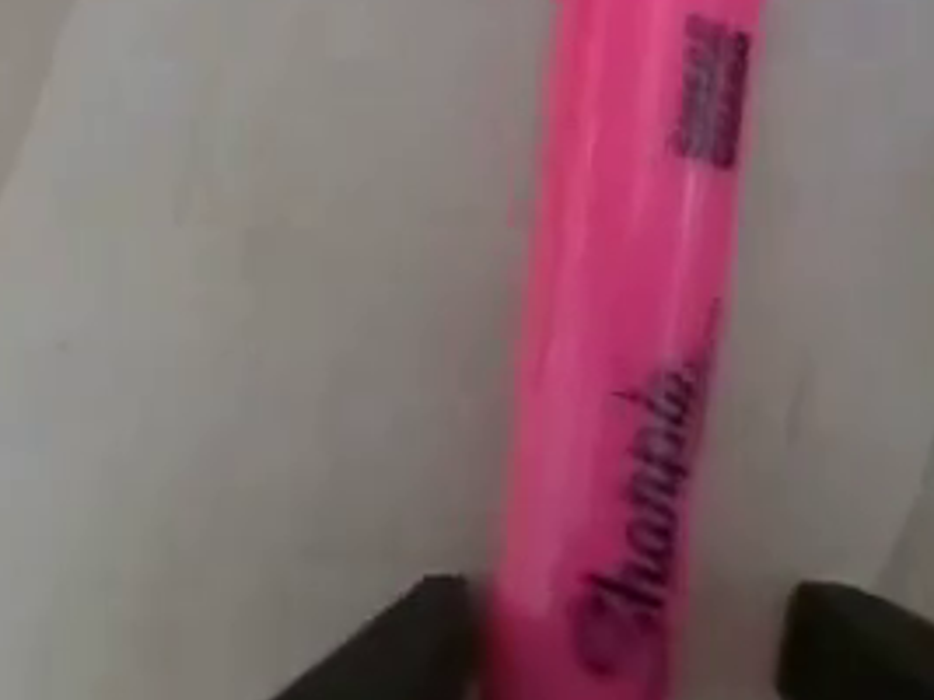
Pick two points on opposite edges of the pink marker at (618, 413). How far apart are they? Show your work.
True span ≈ 1.5 cm
Edge pixels: (514, 400), (705, 424)
Span in pixels = sqrt((705 - 514)^2 + (424 - 400)^2) = 193 px
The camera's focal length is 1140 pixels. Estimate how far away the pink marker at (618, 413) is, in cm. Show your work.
Distance = focal length * true span / span in pixels = 1140 * 1.5 / 193 = 8.9 cm
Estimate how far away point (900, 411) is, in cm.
9.1
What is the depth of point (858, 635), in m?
0.090
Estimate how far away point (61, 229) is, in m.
0.096
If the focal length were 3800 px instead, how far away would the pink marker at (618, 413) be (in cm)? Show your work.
Distance = focal length * true span / span in pixels = 3800 * 1.5 / 193 = 29.5 cm
